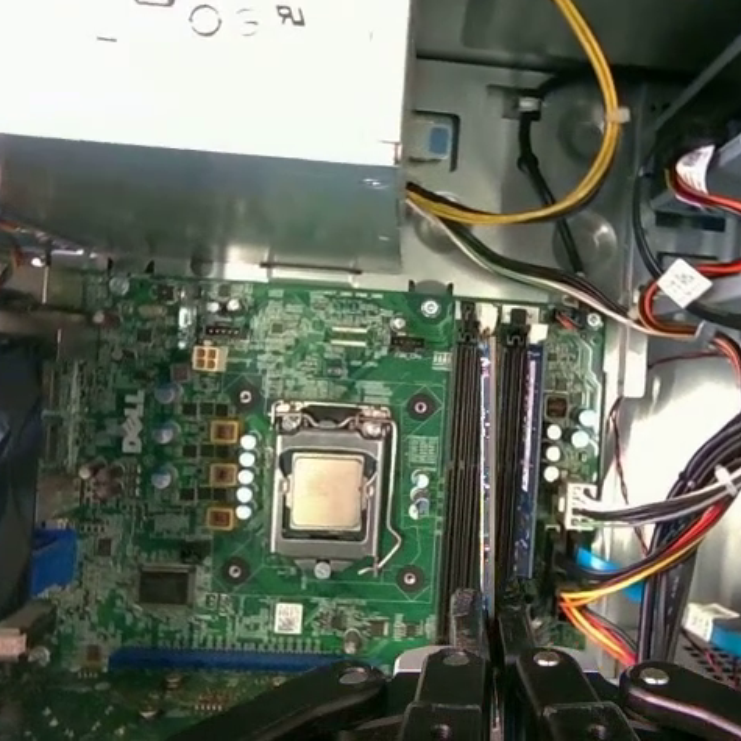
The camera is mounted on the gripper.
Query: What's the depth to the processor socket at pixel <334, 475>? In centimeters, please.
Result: 26.1 centimeters, roughly.
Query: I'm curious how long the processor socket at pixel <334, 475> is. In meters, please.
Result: 0.069 meters, roughly.
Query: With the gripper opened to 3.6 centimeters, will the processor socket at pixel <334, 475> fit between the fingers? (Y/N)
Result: N
